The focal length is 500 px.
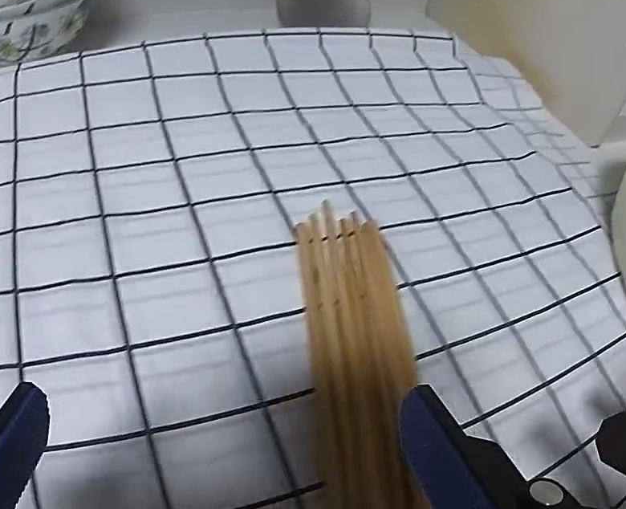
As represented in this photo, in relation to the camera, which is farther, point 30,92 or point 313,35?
point 313,35

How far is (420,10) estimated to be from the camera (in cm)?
55.8

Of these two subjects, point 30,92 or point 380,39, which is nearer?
point 30,92

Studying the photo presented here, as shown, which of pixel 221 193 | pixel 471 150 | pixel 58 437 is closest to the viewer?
pixel 58 437

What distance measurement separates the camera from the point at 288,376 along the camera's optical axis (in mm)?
207

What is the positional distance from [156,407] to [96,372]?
0.098 feet

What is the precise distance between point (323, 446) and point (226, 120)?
218 millimetres

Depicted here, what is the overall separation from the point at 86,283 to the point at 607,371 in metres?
0.29

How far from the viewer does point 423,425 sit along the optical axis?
0.11 m

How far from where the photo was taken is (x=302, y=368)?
0.691 feet

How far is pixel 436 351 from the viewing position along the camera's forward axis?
23.3cm

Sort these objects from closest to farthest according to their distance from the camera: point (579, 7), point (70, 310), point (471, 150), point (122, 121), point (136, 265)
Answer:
point (70, 310) < point (136, 265) < point (122, 121) < point (471, 150) < point (579, 7)

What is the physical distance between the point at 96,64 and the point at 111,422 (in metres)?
0.25

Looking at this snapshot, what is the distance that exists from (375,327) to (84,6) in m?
0.31

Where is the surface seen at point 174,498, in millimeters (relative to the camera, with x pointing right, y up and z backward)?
(-48, -90, -160)

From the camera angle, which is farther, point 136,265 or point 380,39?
point 380,39

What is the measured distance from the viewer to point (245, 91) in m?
0.34

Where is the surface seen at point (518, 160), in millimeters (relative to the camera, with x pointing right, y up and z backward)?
(163, 72, -359)

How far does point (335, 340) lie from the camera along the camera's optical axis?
220mm

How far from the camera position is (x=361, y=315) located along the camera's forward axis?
23.3cm

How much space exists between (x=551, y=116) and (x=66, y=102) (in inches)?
17.55

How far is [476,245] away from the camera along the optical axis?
0.29 m

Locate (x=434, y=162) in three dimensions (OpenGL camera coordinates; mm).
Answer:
(86, 63, -333)
